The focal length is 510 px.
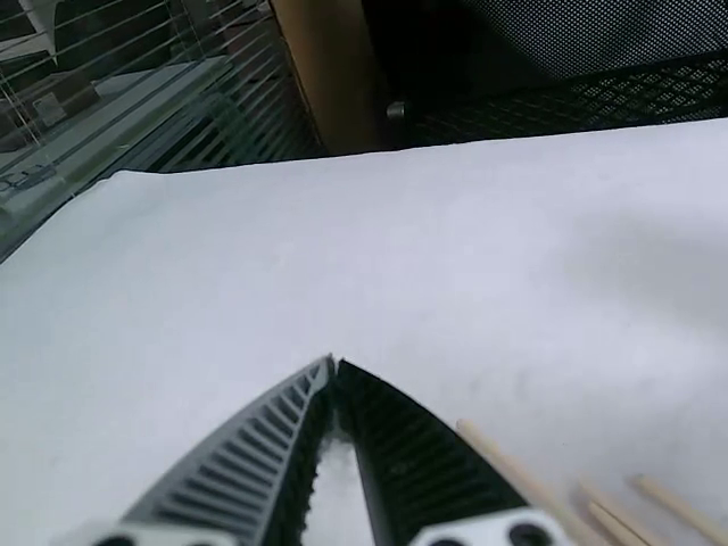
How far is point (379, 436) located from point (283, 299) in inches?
10.09

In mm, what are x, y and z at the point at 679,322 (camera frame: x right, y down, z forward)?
(159, 25, 260)

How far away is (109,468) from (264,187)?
0.980ft

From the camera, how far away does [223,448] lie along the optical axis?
9.9 cm

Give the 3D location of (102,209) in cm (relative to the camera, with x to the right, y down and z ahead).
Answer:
(-28.2, -6.8, 55.5)

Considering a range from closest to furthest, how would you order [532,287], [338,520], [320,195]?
[338,520] → [532,287] → [320,195]

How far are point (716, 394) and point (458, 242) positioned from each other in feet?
0.57

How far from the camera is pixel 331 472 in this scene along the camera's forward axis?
0.764 ft

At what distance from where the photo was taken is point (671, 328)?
0.26 metres

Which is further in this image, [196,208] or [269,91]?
[269,91]

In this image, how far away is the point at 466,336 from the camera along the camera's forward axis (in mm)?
287

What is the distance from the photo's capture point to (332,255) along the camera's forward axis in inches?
15.03

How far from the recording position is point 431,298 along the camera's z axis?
1.046ft

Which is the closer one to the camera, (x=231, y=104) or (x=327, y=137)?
(x=231, y=104)

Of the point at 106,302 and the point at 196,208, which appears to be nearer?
the point at 106,302

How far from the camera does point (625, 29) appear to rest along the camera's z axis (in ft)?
2.03

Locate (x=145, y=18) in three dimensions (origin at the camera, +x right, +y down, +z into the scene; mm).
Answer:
(-353, -408, 827)

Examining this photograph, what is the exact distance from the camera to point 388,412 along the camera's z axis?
11.1 cm

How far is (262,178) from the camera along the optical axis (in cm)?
52.2

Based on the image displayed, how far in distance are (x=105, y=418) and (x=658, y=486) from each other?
11.34 inches

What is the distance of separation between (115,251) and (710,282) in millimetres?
458

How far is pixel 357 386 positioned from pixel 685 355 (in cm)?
19.6

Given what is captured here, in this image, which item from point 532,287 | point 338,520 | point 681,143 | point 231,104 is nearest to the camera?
point 338,520
